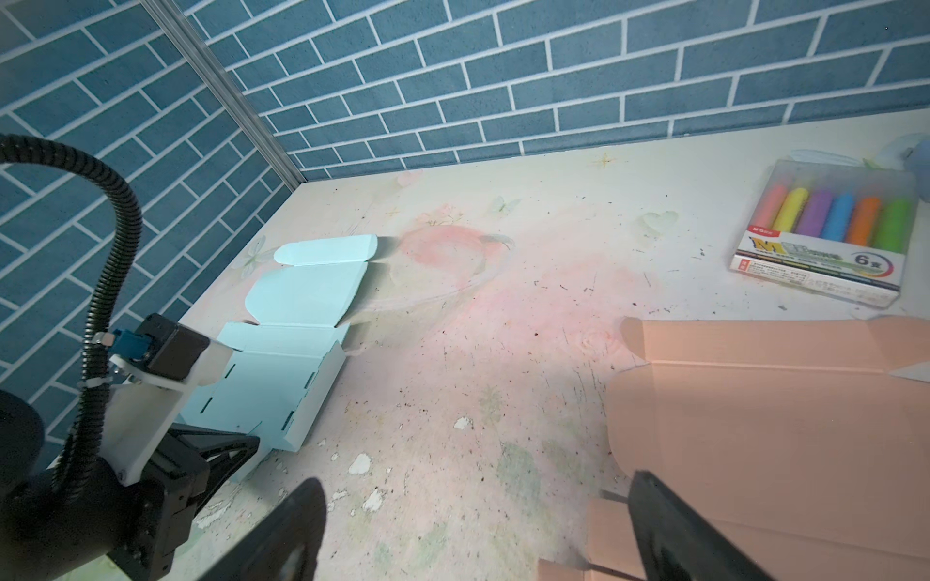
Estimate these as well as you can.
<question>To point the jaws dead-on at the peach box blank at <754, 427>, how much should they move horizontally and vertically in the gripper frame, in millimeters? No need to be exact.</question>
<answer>196mm right and 85mm down</answer>
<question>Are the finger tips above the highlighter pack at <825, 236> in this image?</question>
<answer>No</answer>
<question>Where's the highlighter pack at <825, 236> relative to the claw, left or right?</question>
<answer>Right</answer>
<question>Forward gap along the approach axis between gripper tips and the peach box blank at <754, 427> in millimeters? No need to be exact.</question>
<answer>102mm</answer>
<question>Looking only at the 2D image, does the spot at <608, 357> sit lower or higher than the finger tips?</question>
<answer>Higher</answer>
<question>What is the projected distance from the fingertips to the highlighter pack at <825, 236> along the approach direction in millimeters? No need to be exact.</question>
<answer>203mm</answer>
